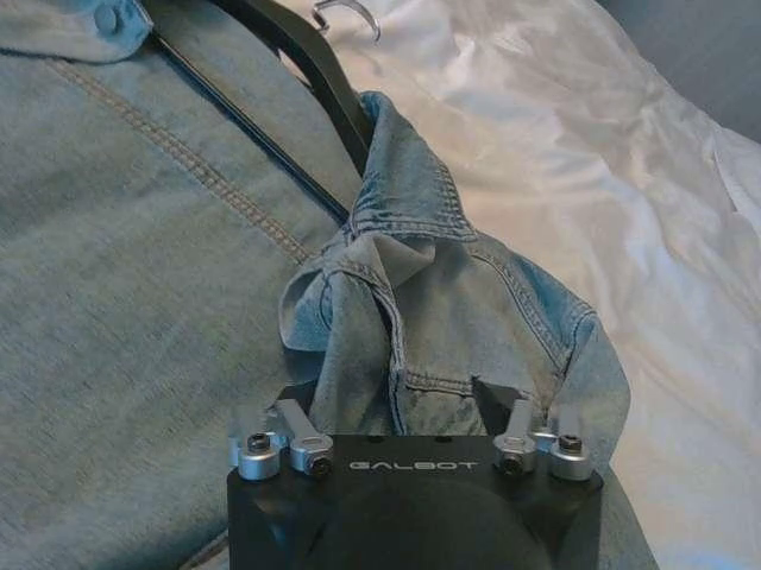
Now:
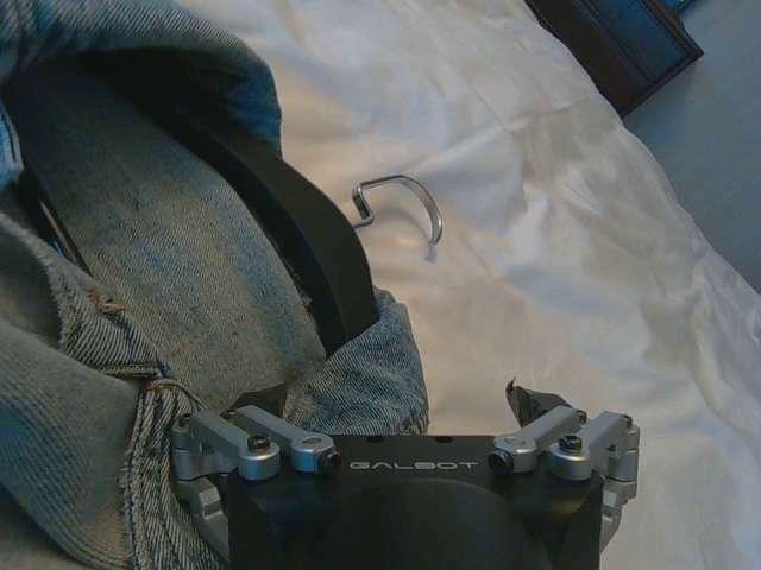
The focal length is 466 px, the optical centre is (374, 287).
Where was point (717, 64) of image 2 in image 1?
out of view
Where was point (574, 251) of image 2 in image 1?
[500, 77]
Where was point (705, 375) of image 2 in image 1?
[630, 168]
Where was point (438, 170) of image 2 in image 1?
[382, 29]
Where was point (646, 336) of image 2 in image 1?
[561, 130]
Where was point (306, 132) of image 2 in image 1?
hidden
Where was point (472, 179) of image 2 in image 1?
[410, 33]
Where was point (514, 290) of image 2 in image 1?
[451, 106]
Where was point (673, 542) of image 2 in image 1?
[573, 242]
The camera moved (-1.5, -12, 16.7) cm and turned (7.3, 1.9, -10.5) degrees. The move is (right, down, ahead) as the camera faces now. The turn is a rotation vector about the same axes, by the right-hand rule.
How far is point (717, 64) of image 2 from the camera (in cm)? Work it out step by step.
In image 1: out of view, so can't triangulate
Estimated depth ≈ 252.5 cm
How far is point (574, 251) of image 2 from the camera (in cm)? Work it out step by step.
In image 1: (500, 77)
Lens distortion: small
Without the rotation = (500, 77) rotated by (-7.3, -1.9, 10.5) degrees = (507, 169)
Disparity in y = 169 - 251 = -82 px
Pixels from centre = 169 - 287 = -118 px
Depth = (focal length × move down - pixels from centre × move ahead) / disparity = (466 × (-12) - (-118) × 16.7) / (-82) = (-5592 - (-1970.6)) / (-82) = -3621.4 / (-82) = 44.2 cm
